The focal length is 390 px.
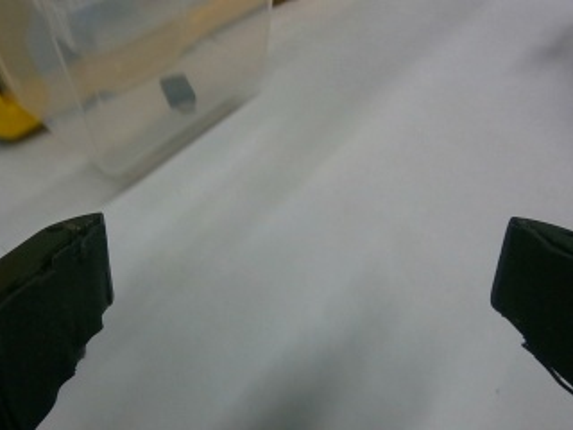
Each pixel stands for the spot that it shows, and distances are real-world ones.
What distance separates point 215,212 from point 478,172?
15.4cm

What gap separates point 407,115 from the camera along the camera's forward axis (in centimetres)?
25.6

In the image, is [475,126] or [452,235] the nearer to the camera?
[452,235]

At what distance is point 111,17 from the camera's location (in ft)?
0.393

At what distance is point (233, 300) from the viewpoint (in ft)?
0.553

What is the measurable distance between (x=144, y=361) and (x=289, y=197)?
10.4cm

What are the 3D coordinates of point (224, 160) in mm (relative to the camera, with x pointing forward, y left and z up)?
(216, 35, 31)

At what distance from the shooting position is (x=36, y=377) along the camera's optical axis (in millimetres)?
62

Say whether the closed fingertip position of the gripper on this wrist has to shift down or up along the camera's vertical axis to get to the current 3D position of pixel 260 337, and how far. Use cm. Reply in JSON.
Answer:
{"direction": "down", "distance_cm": 4.9}

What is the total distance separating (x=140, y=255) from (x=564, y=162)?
0.252 meters

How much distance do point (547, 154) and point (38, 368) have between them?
11.05 inches

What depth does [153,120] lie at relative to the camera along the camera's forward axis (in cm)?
17.8

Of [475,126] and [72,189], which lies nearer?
[72,189]

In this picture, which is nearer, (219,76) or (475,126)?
(219,76)

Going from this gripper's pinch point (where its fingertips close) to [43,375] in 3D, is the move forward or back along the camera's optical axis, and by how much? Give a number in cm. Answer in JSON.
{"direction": "back", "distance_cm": 4.9}

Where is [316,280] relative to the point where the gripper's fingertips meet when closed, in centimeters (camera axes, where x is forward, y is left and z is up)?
(6.7, -1.0, -2.8)

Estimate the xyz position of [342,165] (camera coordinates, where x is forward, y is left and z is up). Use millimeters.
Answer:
(223, -32, 28)

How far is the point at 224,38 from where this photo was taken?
0.190 meters

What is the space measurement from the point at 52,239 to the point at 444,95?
0.268m

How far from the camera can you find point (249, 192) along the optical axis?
8.05 inches

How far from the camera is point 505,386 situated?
16.0 centimetres

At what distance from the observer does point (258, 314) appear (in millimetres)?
166

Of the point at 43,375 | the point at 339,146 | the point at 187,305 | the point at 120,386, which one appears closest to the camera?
the point at 43,375

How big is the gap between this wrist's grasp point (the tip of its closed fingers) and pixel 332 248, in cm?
8.1

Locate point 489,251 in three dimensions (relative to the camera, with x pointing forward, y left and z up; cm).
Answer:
(19.9, -10.1, -1.8)

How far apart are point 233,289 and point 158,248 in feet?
0.135

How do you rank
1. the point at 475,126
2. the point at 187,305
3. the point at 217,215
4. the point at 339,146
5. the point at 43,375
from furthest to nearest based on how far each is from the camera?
the point at 475,126, the point at 339,146, the point at 217,215, the point at 187,305, the point at 43,375
